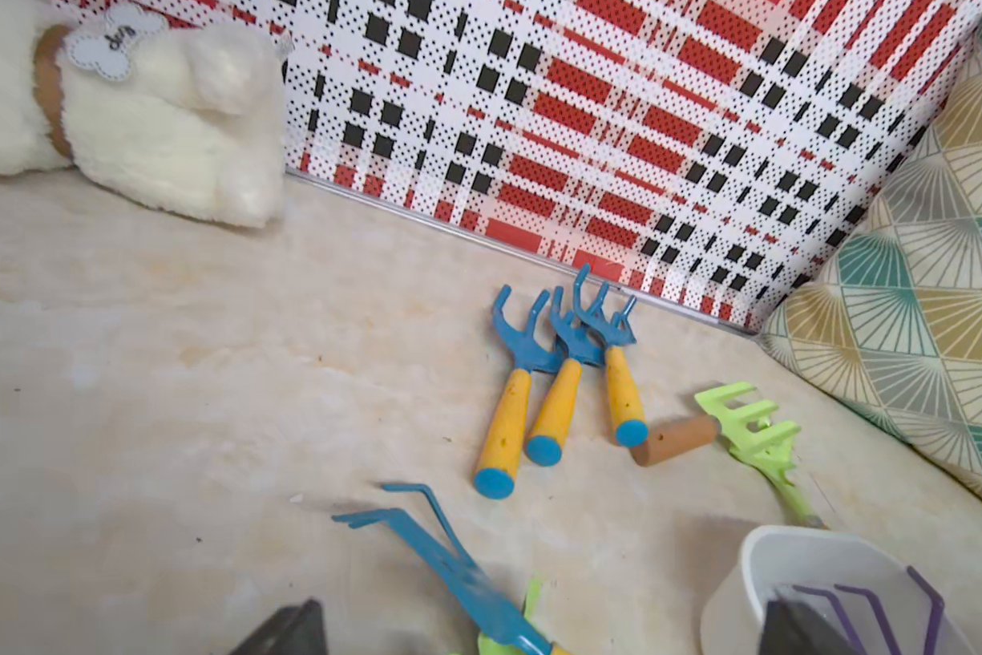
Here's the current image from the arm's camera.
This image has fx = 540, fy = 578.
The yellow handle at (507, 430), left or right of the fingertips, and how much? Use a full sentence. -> The lateral offset of the yellow handle at (507, 430) from the gripper fingertips is 2.1 centimetres to the left.
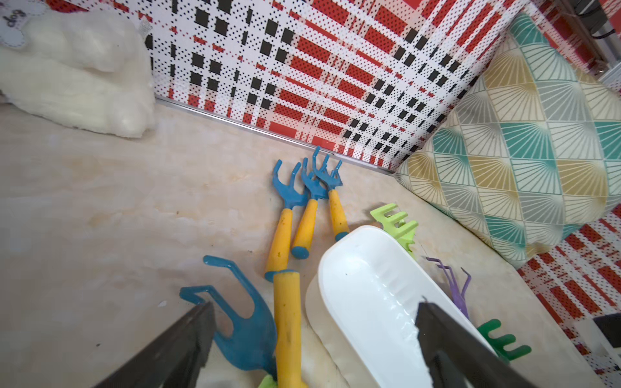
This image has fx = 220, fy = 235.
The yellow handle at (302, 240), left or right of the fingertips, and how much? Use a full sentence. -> The lateral offset of the yellow handle at (302, 240) from the gripper fingertips is 1.5 centimetres to the left.
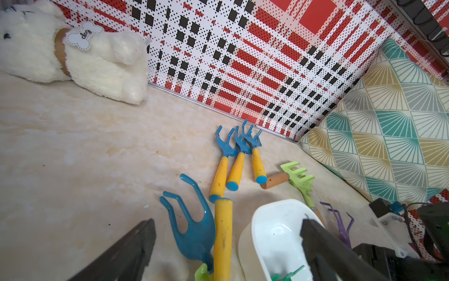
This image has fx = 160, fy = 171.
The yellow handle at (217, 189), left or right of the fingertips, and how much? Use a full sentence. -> The lateral offset of the yellow handle at (217, 189) from the gripper fingertips is 1.7 centimetres to the left.
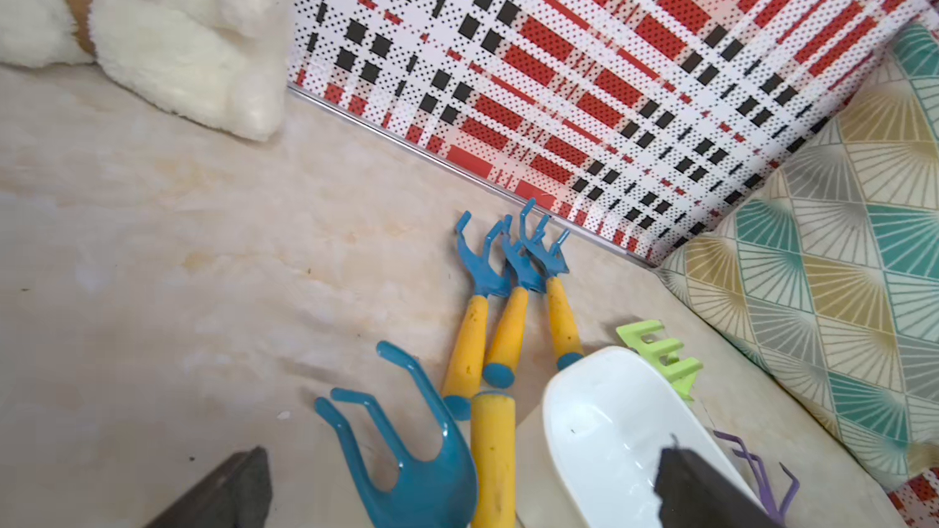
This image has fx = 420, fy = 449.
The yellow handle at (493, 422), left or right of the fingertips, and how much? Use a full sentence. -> The lateral offset of the yellow handle at (493, 422) from the gripper fingertips is 1.8 centimetres to the right.
